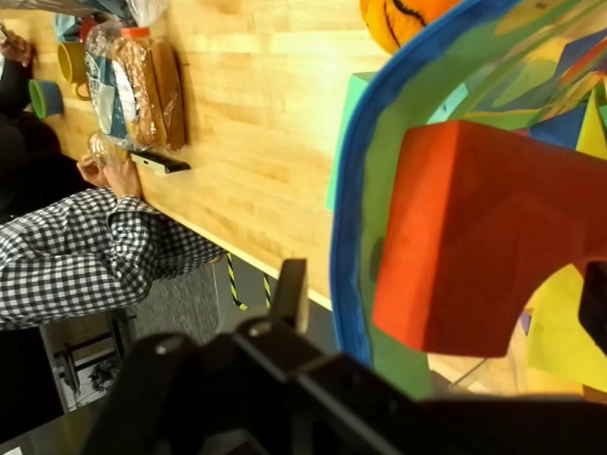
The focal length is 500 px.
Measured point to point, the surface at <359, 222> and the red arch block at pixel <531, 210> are 0.06 m apart.
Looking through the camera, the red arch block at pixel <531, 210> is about 0.16 m away.
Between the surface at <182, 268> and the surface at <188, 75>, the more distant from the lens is the surface at <182, 268>.
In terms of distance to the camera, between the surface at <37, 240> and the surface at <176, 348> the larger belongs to the surface at <37, 240>.
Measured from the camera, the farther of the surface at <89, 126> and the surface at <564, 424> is the surface at <89, 126>.
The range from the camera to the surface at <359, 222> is 0.16 m.
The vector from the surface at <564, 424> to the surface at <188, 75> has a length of 0.91 m.
